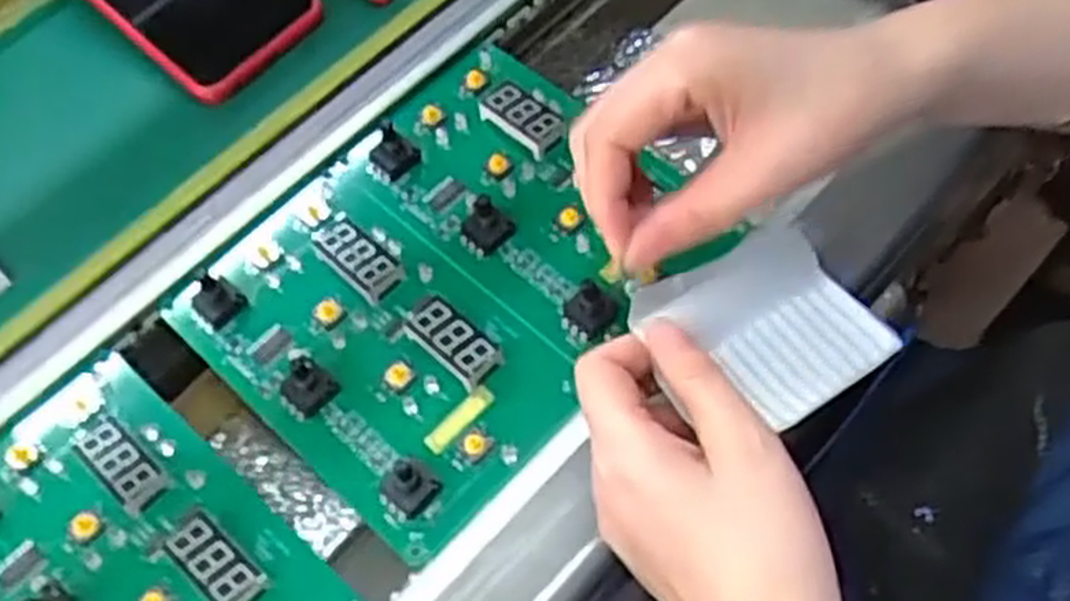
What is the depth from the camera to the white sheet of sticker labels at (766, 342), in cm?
36.4
